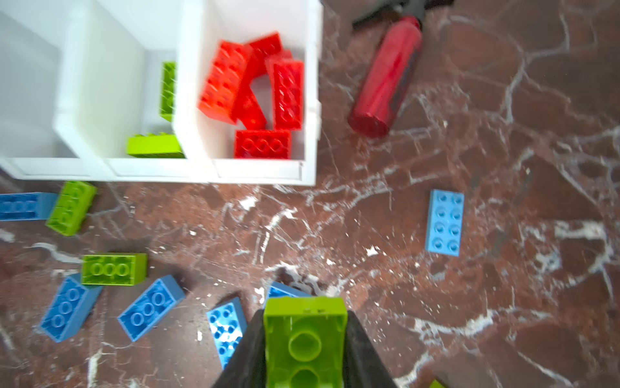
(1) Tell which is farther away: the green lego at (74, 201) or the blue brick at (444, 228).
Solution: The green lego.
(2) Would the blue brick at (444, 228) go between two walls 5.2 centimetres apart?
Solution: Yep.
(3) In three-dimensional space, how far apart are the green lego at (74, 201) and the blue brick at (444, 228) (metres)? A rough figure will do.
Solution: 0.45 metres.
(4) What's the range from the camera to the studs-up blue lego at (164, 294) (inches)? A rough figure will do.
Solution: 10 inches.
